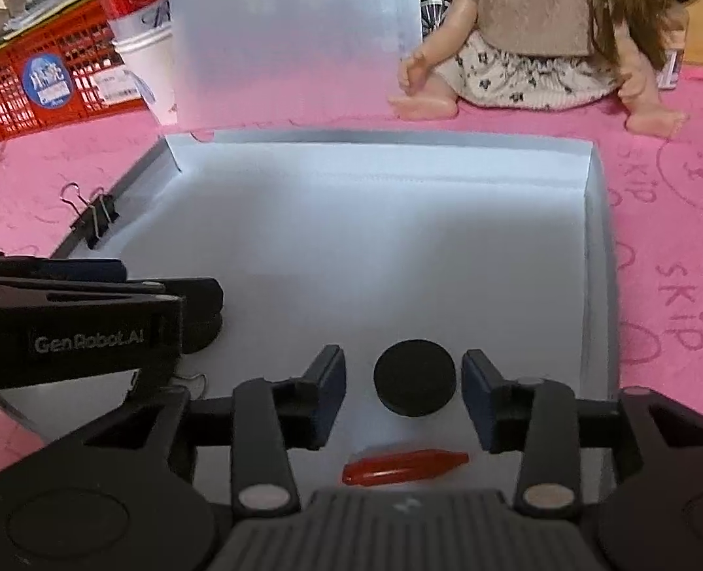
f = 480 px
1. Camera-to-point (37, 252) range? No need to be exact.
33 cm.
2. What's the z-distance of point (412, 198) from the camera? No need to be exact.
27 cm.
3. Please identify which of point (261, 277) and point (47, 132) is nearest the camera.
Point (261, 277).
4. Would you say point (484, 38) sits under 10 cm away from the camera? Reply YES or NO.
NO.
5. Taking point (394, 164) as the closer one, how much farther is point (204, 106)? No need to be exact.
11 cm.
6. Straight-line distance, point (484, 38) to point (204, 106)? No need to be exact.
25 cm.
